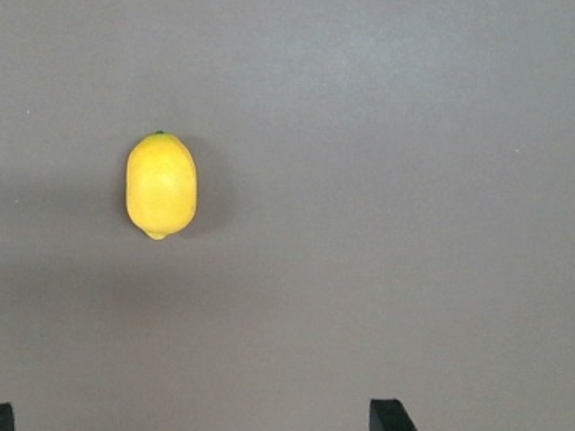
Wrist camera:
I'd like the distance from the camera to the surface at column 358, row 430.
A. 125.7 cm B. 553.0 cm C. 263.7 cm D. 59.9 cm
D. 59.9 cm
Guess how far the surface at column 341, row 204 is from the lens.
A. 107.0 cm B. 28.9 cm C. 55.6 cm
C. 55.6 cm
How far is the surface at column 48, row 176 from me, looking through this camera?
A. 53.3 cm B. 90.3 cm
A. 53.3 cm
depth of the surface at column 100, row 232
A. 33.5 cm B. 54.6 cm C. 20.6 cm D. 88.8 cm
B. 54.6 cm
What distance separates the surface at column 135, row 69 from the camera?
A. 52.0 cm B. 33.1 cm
A. 52.0 cm
